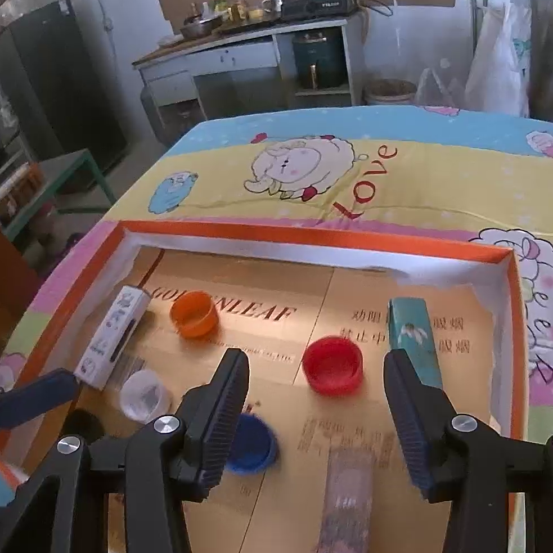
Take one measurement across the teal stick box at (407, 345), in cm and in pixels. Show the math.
Physical size ~ 2.3 cm
Edges: (390, 349), (433, 340)
Size in pixels = sqrt((433 - 390)**2 + (349 - 340)**2) = 44 px
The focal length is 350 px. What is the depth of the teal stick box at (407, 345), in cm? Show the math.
Distance = focal length * physical size / size in pixels = 350 * 2.3 / 44 = 18.3 cm
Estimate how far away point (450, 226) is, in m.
0.24
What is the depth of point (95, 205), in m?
1.78
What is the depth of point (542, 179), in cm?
26.7
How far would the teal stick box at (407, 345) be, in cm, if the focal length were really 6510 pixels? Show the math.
Distance = focal length * physical size / size in pixels = 6510 * 2.3 / 44 = 340.3 cm
